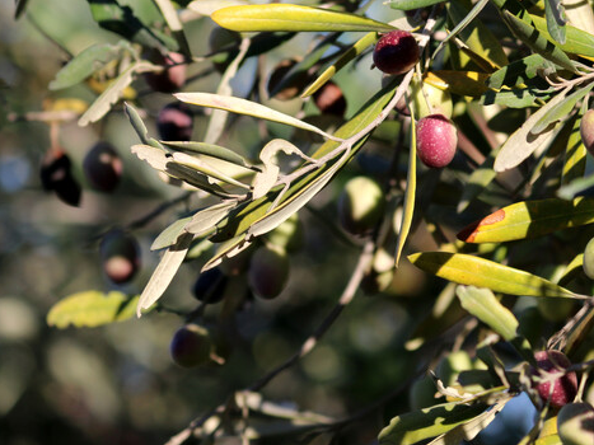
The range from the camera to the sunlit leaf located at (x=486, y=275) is 0.441 m.
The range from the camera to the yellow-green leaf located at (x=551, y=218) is 0.437 m.
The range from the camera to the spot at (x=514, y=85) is 0.437 m.
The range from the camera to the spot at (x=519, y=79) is 0.439 m.
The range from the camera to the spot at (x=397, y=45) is 0.434 m.
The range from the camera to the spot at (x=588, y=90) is 0.436 m.
